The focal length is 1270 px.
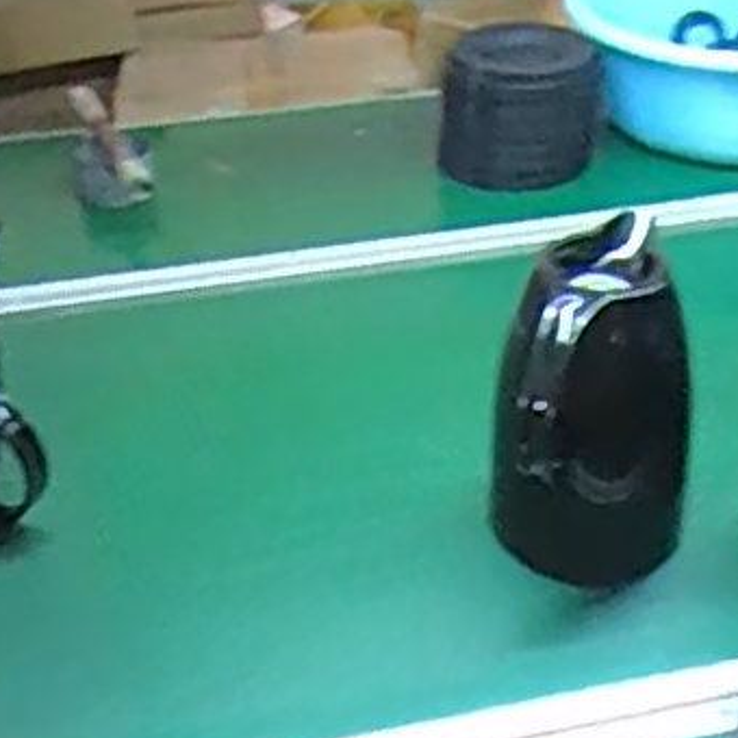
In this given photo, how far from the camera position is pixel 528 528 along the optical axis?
807mm

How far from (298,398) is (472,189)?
0.300 m

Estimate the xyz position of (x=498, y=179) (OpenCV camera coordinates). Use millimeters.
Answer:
(132, -195, 1292)

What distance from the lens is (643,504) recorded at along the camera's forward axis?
81.2 centimetres

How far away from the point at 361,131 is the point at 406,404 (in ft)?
1.135

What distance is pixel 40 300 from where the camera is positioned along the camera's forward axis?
108.0 centimetres

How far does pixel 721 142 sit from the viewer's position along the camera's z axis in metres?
1.298

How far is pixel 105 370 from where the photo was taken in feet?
3.543

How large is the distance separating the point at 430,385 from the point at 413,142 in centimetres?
33.7

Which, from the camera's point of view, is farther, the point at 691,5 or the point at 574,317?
the point at 691,5

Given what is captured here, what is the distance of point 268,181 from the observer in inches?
53.02

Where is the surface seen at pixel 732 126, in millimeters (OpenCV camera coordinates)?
(376, -250, 1293)

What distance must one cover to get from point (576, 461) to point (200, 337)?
449mm

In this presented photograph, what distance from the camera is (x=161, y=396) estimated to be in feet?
3.666

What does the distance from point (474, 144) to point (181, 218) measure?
30.9cm

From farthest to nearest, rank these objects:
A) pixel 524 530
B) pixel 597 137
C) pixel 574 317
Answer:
pixel 597 137 → pixel 524 530 → pixel 574 317

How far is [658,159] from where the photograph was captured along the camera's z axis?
4.265ft

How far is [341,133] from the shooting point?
1365 millimetres

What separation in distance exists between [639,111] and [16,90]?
101.2 centimetres

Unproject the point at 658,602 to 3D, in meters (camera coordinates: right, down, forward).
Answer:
(0.180, 0.145, 0.787)

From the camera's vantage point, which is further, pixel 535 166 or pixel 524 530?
pixel 535 166

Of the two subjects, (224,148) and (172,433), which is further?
(224,148)

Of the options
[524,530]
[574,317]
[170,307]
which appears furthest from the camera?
[170,307]
